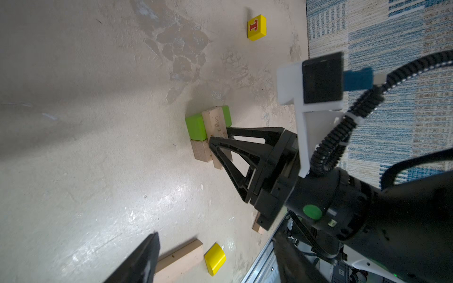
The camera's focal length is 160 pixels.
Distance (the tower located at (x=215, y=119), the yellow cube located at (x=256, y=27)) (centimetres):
20
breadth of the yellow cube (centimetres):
3
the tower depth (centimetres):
20
